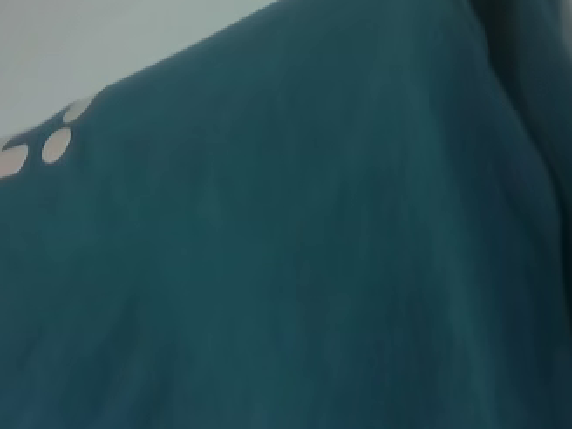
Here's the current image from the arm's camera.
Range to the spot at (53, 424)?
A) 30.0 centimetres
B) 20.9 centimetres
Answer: A) 30.0 centimetres
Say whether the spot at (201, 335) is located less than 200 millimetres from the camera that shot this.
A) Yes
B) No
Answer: B) No
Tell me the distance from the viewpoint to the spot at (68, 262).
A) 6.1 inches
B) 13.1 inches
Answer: B) 13.1 inches
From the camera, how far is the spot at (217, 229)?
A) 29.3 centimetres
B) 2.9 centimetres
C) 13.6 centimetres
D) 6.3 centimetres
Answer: A) 29.3 centimetres
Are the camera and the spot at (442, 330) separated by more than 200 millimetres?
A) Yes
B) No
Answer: A) Yes
